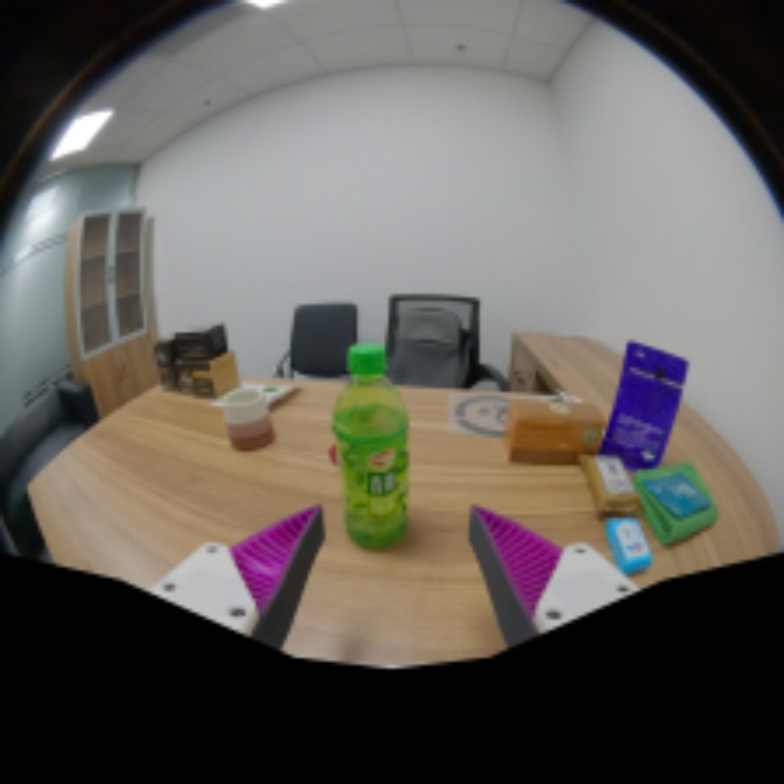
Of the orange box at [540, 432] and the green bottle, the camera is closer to the green bottle.
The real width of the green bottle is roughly 5.4 cm.
